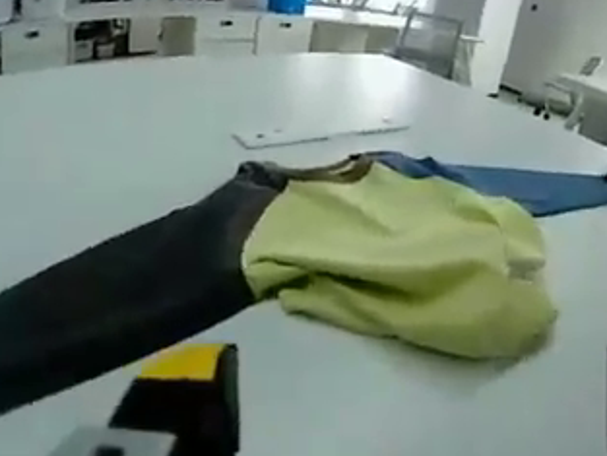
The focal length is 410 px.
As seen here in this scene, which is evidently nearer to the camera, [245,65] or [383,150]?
[383,150]

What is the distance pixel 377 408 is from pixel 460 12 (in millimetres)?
4862

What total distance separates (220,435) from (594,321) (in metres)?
0.32

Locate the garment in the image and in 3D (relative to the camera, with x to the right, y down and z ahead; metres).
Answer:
[363,266], at (0.041, 0.027, 0.283)

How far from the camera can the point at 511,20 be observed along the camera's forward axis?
13.078ft

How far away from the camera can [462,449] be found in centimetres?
19.4

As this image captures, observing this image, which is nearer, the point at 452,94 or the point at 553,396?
the point at 553,396

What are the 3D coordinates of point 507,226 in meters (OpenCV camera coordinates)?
(0.178, 0.001, 0.329)

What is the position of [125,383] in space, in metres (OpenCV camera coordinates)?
(-0.115, 0.095, 0.221)

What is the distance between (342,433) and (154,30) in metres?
5.14

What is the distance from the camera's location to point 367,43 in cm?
310.0

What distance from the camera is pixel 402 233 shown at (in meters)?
0.36

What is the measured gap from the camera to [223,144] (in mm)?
521

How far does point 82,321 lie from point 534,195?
0.52 meters

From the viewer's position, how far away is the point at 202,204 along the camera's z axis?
378 millimetres

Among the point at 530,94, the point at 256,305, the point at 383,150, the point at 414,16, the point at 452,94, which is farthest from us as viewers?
the point at 530,94

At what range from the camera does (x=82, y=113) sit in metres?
0.58

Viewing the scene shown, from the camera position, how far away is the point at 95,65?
84.5cm
